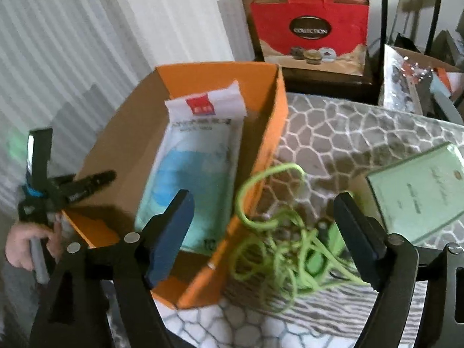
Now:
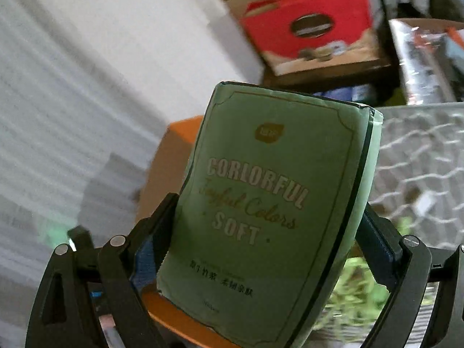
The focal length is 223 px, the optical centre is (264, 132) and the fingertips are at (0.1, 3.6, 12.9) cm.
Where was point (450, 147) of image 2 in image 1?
[407, 150]
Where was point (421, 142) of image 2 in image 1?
[382, 138]
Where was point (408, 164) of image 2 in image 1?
[362, 153]
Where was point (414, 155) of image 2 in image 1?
[371, 147]
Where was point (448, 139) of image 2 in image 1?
[407, 143]
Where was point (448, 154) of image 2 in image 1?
[405, 155]
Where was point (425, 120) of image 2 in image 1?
[390, 121]
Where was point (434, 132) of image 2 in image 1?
[395, 133]
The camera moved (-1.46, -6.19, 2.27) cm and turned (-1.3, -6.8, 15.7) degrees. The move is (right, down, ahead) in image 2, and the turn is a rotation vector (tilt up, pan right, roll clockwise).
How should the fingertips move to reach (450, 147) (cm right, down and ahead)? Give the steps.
Same point in image 1: (407, 150)
Lens distortion: too large to triangulate
Depth by eye: about 22.1 cm
Right of the camera: about 25.1 cm
Down from the camera: about 2.1 cm
From the fingertips = (right, down, depth) - fingertips = (25.1, 2.1, 22.1) - (0.1, 3.6, 12.9) = (25.0, -1.5, 9.2) cm
Is that point where the fingertips would close? no
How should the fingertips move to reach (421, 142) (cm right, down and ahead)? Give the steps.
Same point in image 1: (382, 138)
Lens distortion: too large to triangulate
Depth by eye: about 24.6 cm
Right of the camera: about 21.2 cm
Down from the camera: about 1.4 cm
From the fingertips = (right, down, depth) - fingertips = (21.2, 1.4, 24.6) - (0.1, 3.6, 12.9) = (21.1, -2.2, 11.7) cm
Is that point where the fingertips would close? no
